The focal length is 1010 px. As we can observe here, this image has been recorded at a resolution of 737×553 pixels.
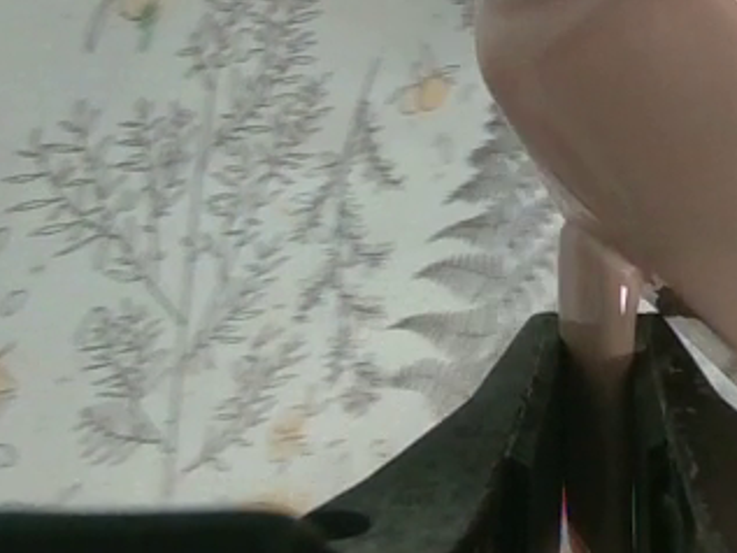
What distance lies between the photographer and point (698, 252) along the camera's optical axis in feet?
0.34

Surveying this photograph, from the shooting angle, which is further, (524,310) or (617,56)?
(524,310)

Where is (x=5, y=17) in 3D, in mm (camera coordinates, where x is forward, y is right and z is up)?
(203, -66, 49)

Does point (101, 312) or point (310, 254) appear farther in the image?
point (310, 254)

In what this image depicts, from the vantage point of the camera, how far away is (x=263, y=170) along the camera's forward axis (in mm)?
261

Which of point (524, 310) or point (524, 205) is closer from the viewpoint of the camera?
point (524, 205)

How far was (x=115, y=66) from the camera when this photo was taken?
0.22 m

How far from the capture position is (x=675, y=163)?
98 mm

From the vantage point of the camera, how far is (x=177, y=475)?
0.966 ft

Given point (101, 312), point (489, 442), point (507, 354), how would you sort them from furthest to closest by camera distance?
point (101, 312), point (507, 354), point (489, 442)

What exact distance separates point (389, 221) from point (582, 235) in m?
0.19

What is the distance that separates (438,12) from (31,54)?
106 mm

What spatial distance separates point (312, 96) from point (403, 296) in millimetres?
85

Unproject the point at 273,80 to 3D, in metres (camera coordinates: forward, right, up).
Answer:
(0.248, -0.022, 0.047)

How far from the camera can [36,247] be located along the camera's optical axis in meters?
0.23

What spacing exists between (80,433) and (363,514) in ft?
0.66

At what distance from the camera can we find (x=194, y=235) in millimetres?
257

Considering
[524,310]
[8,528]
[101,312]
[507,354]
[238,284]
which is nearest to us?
[8,528]

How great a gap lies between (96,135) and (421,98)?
0.304ft

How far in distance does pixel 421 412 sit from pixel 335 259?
0.292 feet

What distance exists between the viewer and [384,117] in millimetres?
278

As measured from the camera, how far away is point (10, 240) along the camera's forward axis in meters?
0.23

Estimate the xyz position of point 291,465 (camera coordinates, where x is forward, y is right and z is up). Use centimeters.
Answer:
(32.5, -2.1, -5.7)
